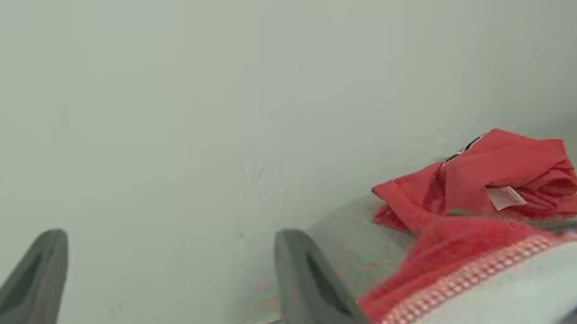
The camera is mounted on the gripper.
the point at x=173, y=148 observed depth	675 mm
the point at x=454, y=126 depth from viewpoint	1048 mm
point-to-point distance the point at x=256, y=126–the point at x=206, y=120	85 mm
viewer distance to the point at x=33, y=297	83 mm
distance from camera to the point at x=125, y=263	670 mm
